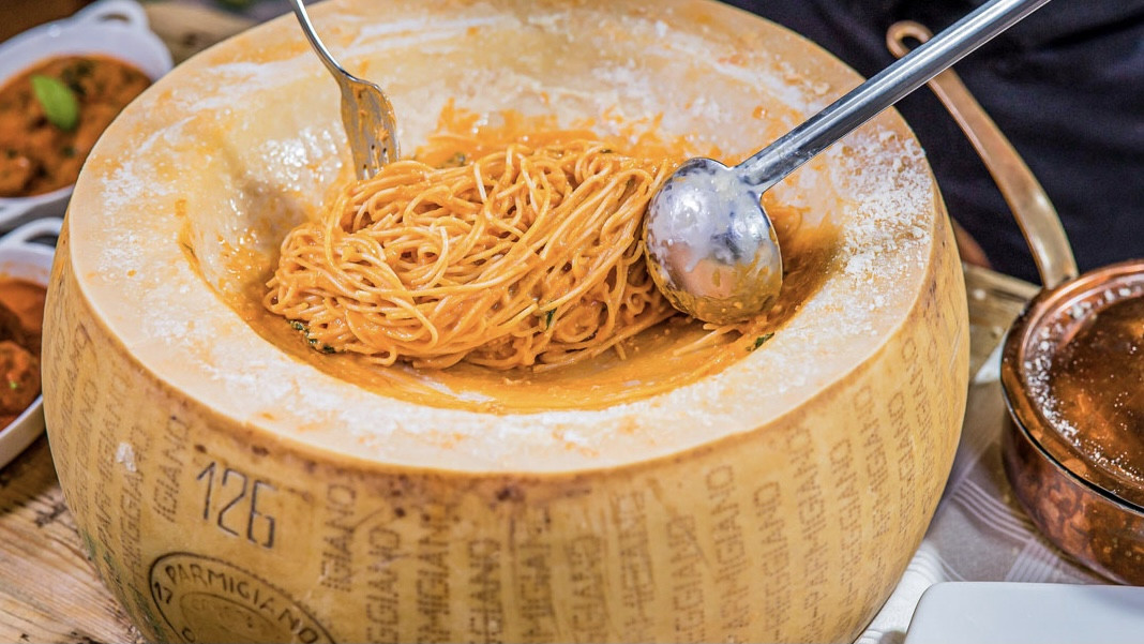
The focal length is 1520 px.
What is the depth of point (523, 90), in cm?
81.5
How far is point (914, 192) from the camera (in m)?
0.687
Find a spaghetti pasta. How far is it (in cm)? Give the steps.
Pixel: (480, 259)
Edges: (270, 287), (637, 239)
Apparent size = √((637 - 270)² + (287 - 239)²) = 370 px
Real size ≈ 17.5 cm
Distance from the camera = focal length · real size / apparent size = 1520 · 17.5 / 370 = 71.9 cm
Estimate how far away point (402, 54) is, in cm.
79.1
